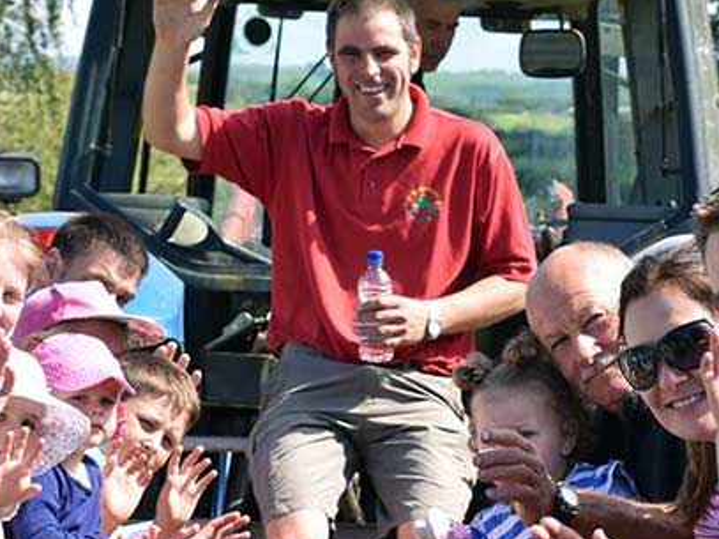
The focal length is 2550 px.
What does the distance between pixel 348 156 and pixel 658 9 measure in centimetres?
120

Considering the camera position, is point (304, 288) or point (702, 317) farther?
point (304, 288)

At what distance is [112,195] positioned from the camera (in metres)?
6.94

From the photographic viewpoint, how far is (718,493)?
4116 mm

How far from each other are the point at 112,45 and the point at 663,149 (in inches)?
60.3

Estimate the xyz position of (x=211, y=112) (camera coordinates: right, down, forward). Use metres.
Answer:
(-0.35, -0.38, 6.12)

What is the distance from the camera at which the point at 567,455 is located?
4.88 metres

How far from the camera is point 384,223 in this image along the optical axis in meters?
5.96

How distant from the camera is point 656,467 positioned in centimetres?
486

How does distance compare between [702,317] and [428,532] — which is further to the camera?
[428,532]

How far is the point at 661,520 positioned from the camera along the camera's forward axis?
4.27m

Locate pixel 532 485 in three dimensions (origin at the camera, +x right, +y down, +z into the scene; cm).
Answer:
(29, 37, 432)

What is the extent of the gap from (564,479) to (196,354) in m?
1.99

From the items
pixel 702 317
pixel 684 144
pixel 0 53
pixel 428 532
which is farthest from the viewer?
pixel 0 53

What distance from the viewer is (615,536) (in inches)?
170

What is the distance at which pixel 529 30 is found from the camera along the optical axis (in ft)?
23.1

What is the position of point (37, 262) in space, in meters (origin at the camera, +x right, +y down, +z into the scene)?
(-0.70, -0.02, 5.61)

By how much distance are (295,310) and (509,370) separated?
3.45 feet

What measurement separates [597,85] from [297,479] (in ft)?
6.54

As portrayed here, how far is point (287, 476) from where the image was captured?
559 centimetres

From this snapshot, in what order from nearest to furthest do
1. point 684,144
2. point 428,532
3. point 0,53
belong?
1. point 428,532
2. point 684,144
3. point 0,53

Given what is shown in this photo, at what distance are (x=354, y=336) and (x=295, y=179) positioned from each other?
46 centimetres

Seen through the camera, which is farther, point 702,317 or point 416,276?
point 416,276
